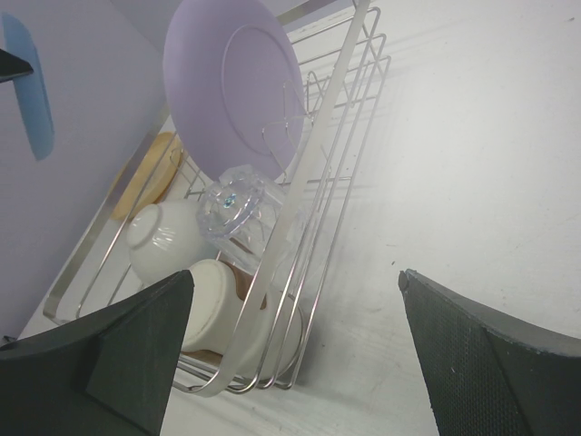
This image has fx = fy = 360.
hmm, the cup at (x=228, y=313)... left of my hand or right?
Left.

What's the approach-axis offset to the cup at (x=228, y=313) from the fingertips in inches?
0.7 inches.

